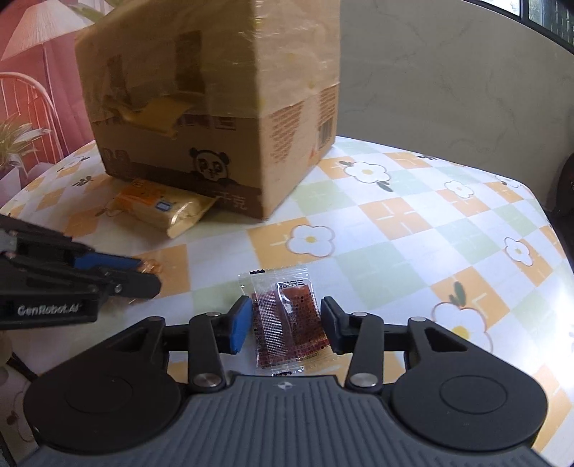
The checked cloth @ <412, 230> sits 9 in from the camera.
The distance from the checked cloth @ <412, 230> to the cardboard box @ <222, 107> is 8 in.
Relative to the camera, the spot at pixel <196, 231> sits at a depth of 9 in.
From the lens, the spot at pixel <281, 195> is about 10 in away.
